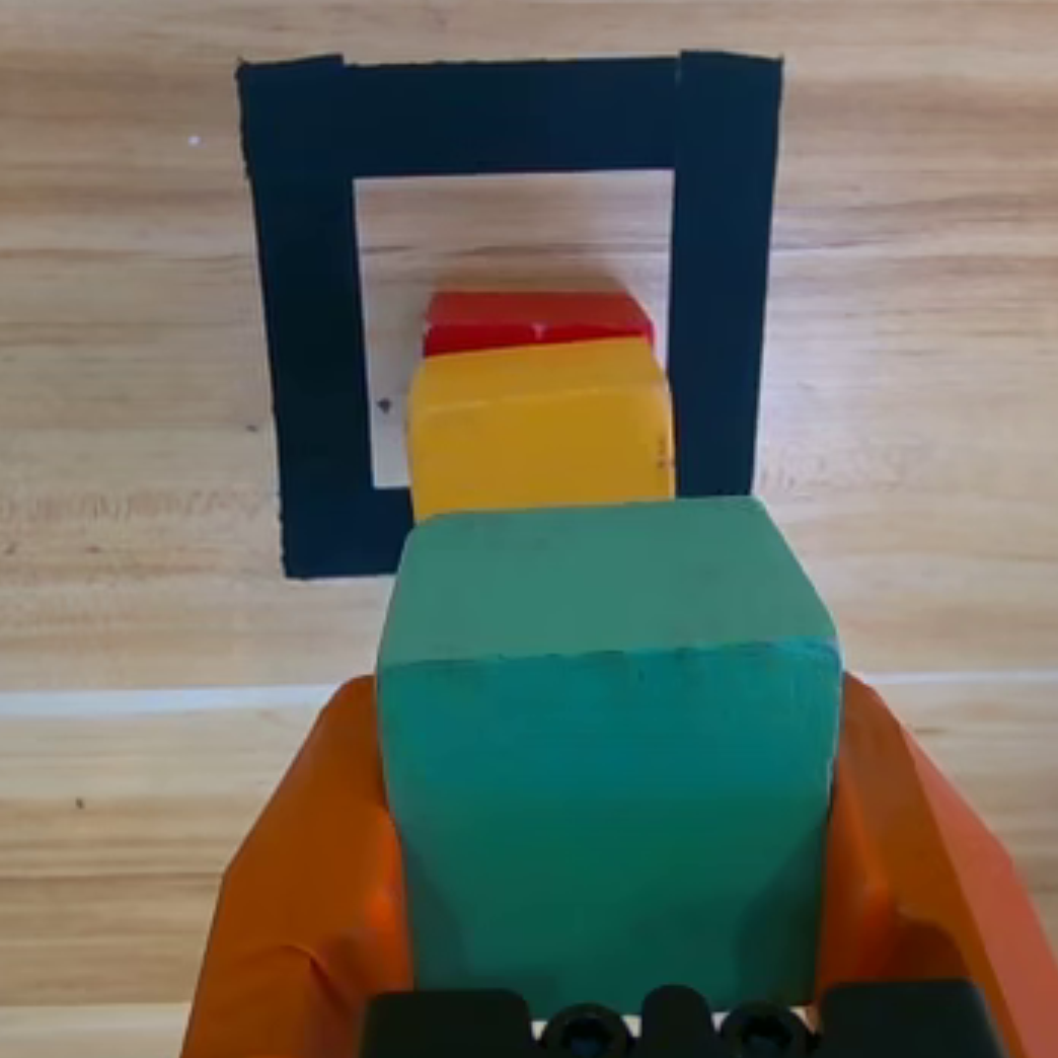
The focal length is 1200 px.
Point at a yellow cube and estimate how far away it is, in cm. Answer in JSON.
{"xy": [539, 430], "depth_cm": 17.4}
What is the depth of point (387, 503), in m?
0.26
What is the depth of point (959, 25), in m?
0.22
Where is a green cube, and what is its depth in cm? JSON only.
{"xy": [609, 743], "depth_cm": 10.7}
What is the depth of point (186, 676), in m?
0.27
